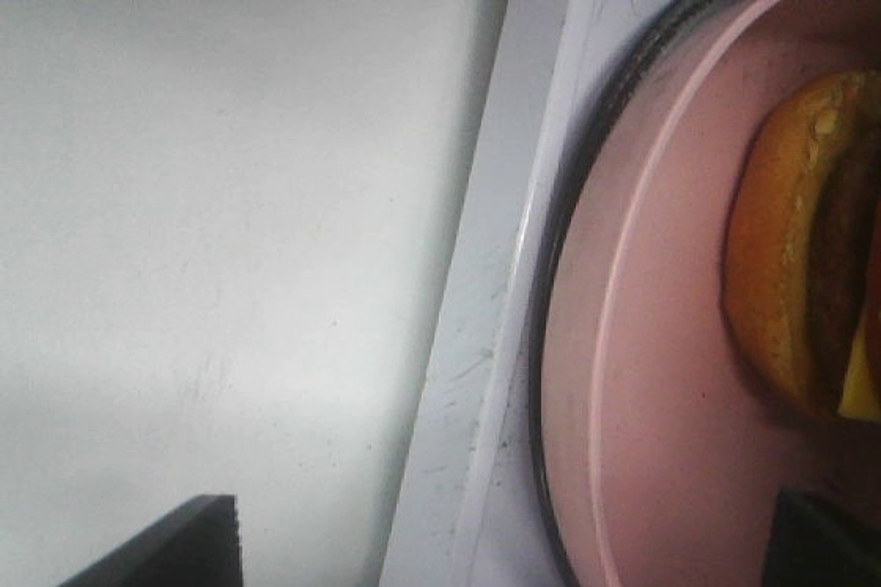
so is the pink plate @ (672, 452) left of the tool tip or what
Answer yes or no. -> no
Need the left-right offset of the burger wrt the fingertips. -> right: 0.097 m
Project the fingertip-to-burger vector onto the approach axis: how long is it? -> 0.098 m
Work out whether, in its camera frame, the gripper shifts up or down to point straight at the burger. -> up
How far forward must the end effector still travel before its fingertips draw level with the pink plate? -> 0.108 m
